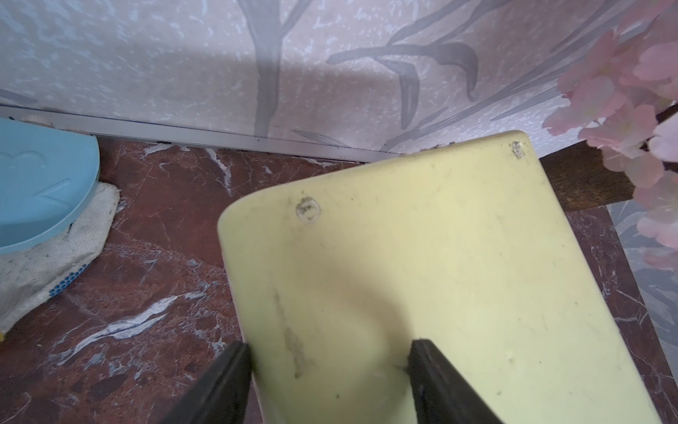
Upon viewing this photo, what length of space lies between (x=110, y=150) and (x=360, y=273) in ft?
1.107

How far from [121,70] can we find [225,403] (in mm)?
321

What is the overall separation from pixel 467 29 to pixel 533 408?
0.291 metres

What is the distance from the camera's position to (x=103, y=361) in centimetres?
23.5

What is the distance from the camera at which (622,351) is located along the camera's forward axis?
0.147 metres

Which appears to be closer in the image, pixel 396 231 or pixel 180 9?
pixel 396 231

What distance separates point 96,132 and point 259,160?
18.6 centimetres

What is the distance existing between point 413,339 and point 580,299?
0.109 meters

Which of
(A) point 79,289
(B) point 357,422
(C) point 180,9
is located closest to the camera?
(B) point 357,422

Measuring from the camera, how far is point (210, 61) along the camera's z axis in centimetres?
25.7

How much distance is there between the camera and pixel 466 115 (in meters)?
0.391

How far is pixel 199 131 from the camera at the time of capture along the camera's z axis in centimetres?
33.9

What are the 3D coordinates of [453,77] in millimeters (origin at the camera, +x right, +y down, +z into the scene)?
(138, -153, 317)

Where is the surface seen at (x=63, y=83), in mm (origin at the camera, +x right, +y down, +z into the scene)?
(-288, -126, 258)

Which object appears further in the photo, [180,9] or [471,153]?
[180,9]

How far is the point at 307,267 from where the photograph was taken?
9.2 cm

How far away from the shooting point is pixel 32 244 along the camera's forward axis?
227 mm

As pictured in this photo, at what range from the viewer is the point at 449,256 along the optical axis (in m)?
0.116

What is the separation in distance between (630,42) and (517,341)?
0.533ft

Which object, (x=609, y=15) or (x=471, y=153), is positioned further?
(x=609, y=15)

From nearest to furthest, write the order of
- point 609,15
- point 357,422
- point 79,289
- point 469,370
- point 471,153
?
point 357,422
point 469,370
point 471,153
point 79,289
point 609,15

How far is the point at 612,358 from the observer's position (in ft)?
0.464

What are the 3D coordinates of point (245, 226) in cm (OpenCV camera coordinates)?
(-3.4, 0.5, 9.3)
